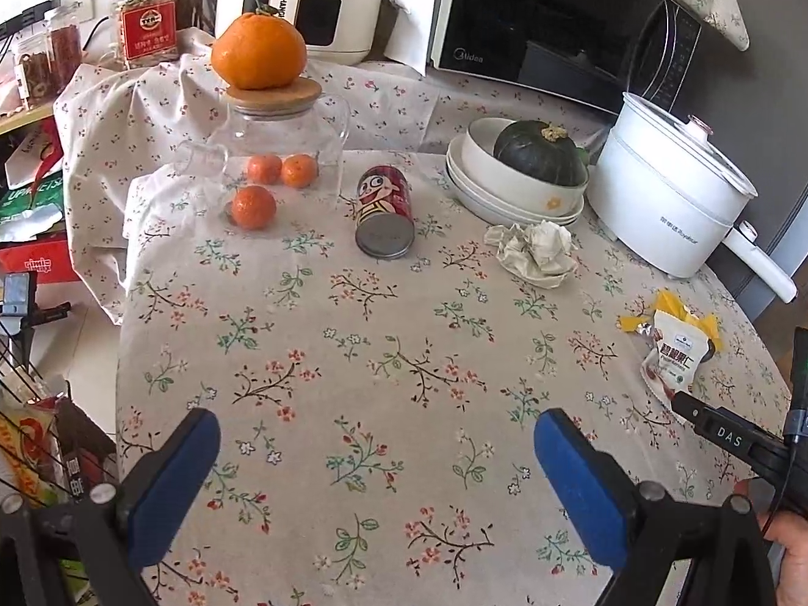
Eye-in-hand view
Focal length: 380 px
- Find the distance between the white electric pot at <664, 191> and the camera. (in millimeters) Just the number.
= 326
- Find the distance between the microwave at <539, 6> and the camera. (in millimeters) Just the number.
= 320
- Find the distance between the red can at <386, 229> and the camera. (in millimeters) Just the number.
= 310
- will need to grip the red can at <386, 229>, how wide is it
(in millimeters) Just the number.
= 45
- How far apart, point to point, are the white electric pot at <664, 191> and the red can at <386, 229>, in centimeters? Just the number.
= 33.5
